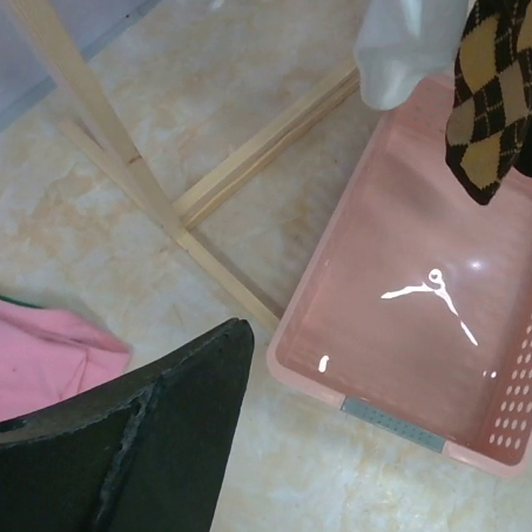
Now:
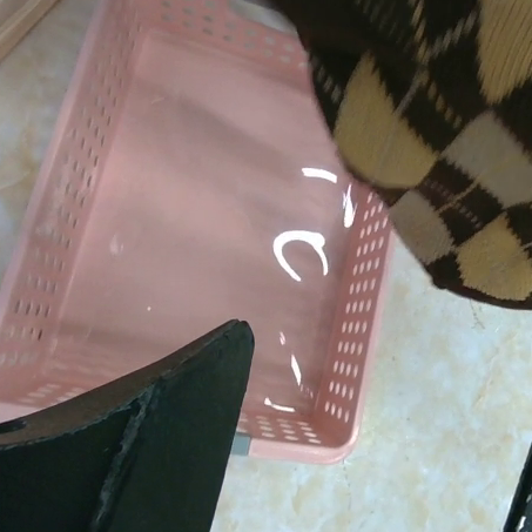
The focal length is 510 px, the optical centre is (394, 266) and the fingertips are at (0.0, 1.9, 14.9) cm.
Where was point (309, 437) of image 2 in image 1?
[483, 455]
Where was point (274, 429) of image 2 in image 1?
[457, 440]
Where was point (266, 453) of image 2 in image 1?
[457, 454]
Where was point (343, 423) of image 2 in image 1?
[513, 450]
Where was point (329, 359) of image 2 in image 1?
[496, 401]
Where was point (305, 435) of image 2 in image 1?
[479, 453]
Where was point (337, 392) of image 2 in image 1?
[505, 426]
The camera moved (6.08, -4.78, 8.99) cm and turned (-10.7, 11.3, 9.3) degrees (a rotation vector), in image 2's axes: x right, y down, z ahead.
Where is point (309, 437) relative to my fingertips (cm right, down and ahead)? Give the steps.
Same point in image 1: (483, 455)
Lens distortion: small
With the camera's turn undone = (483, 455) rotated by (10.7, -11.3, -9.3) degrees = (400, 343)
Disparity in y = 343 - 437 = -94 px
Pixels from centre = 343 - 266 = 77 px
Depth = (focal length · move down - pixels from centre · move ahead) / disparity = (510 · (-4.78) - 77 · 8.99) / (-94) = (-2437.8 - 692.23) / (-94) = -3130.03 / (-94) = 33.3 cm
Right of the camera = (x - centre x) · depth / focal length = (309 - 394) · 33.3 / 510 = -5.5 cm
Down from the camera = (y - centre y) · depth / focal length = (437 - 266) · 33.3 / 510 = 11.2 cm
Offset = (right, down, depth) - fingertips = (-5.5, 11.2, 33.3) - (0.0, 1.9, 14.9) = (-5.5, 9.3, 18.4) cm
Between the fingers? no
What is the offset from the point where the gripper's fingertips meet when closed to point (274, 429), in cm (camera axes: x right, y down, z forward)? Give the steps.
Same point in image 1: (457, 440)
Lens distortion: small
With the camera's turn undone = (457, 440) rotated by (10.7, -11.3, -9.3) degrees = (374, 334)
Disparity in x = 374 - 274 = 100 px
Pixels from centre = 374 - 394 = -20 px
Depth = (focal length · move right - pixels from centre · move ahead) / disparity = (510 · 6.08 - (-20) · 8.99) / 100 = (3100.8 - (-179.8)) / 100 = 3280.6 / 100 = 32.8 cm
Right of the camera = (x - centre x) · depth / focal length = (274 - 394) · 32.8 / 510 = -7.7 cm
Down from the camera = (y - centre y) · depth / focal length = (429 - 266) · 32.8 / 510 = 10.5 cm
Offset = (right, down, depth) - fingertips = (-7.7, 10.5, 32.8) - (0.0, 1.9, 14.9) = (-7.7, 8.6, 17.9) cm
Between the fingers? no
